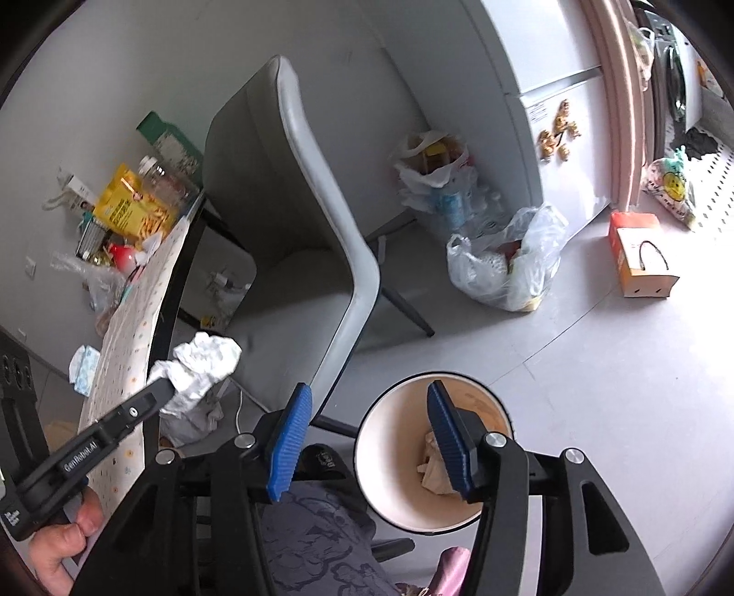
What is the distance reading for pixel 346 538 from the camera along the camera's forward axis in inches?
10.94

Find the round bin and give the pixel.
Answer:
(390, 482)

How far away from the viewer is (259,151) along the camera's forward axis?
533 mm

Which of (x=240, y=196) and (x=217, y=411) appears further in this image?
(x=217, y=411)

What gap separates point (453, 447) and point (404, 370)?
833mm

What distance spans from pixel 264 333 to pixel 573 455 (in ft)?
2.13

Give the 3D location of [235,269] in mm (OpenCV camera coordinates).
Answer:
(-589, -202, 1157)

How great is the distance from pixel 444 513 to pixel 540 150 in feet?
2.58

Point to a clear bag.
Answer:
(509, 266)

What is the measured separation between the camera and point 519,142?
53.3cm

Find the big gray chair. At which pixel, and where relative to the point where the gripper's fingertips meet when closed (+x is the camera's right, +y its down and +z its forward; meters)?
(294,220), offset (-0.184, -0.272, 0.537)

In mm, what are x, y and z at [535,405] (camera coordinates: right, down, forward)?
(456, 247, 638)

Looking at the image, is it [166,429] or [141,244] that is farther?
[166,429]

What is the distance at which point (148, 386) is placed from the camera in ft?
0.45

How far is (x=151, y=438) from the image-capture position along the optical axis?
0.951ft

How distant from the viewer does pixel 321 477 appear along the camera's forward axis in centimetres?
74.6

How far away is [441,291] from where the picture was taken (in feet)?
3.19

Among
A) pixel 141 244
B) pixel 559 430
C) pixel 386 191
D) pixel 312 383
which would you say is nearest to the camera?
pixel 312 383

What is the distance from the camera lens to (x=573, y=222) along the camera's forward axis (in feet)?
2.35

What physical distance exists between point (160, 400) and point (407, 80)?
42.06 inches
